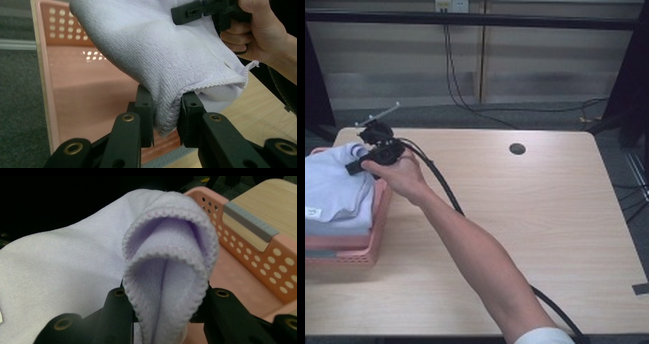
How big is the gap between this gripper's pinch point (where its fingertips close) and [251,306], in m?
0.172

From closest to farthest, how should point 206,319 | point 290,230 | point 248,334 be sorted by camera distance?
point 248,334, point 206,319, point 290,230

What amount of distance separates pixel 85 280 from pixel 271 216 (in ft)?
1.066

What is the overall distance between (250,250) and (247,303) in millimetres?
75

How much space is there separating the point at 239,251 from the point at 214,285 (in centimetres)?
6.6

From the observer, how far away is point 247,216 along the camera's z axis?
195mm

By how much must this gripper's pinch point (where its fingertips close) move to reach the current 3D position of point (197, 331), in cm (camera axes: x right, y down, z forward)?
(6.1, 9.2, 10.1)

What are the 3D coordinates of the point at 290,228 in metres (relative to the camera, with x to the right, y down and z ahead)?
(0.235, -0.053, 0.248)

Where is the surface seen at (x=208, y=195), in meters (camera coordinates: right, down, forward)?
(0.096, -0.102, 0.237)

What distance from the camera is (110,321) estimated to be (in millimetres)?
57

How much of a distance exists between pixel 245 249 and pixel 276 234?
0.050 m

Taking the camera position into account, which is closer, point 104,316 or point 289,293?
point 104,316

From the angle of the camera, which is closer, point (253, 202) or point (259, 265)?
point (259, 265)

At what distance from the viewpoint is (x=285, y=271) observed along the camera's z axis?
17.4 cm

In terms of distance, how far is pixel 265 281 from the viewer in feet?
0.684

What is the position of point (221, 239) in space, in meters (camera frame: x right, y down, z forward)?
(0.127, -0.035, 0.261)

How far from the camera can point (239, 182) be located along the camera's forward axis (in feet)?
3.750

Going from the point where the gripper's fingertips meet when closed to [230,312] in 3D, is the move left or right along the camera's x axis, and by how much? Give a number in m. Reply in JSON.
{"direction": "right", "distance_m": 0.025}

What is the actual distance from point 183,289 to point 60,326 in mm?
55

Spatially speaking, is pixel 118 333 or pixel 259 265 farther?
pixel 259 265

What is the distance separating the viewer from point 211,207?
0.246 meters

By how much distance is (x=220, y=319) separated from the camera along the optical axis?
6.0 centimetres

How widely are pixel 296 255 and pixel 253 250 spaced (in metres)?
0.053

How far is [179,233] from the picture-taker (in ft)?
0.208

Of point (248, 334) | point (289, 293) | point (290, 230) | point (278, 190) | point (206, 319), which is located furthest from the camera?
point (278, 190)

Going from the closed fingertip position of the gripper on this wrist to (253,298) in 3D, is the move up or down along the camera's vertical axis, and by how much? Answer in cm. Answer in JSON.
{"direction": "down", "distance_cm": 4.6}

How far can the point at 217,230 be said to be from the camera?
10.26 inches
